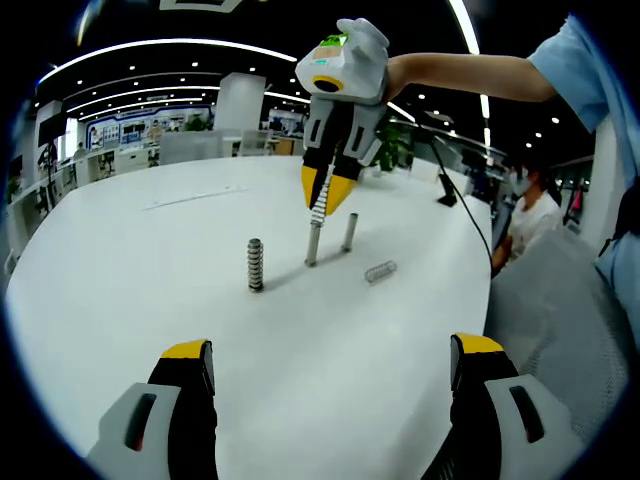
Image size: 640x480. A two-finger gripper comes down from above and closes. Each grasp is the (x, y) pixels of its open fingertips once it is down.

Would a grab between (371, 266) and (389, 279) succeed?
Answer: Yes

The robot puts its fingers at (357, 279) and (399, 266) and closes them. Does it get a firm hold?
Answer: Yes

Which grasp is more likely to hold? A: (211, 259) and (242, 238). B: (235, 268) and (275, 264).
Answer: B

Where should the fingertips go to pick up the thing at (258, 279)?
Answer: [[237, 267], [273, 267]]

